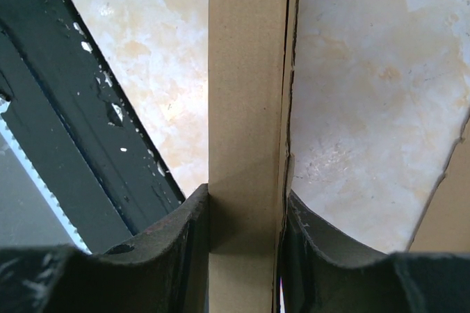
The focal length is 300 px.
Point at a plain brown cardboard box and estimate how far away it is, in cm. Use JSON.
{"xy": [252, 21], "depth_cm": 10.7}
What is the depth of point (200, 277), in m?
0.09
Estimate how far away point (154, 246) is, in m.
0.07
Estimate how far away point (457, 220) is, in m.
0.26
